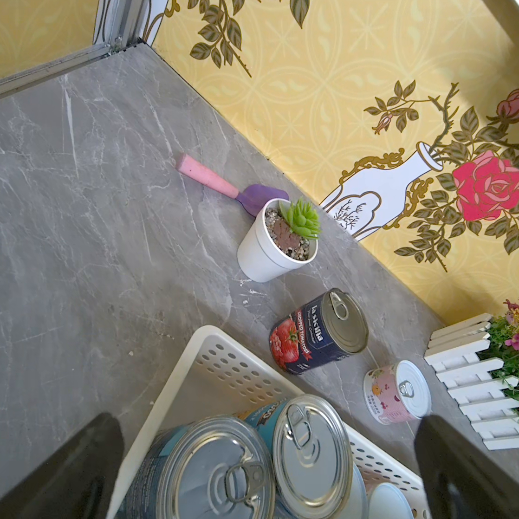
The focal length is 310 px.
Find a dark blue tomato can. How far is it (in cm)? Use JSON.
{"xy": [317, 333], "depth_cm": 35.0}
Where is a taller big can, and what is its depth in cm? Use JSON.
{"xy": [313, 451], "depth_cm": 25.9}
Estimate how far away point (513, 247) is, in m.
0.599
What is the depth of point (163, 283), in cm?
36.9
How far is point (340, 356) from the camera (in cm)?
35.1
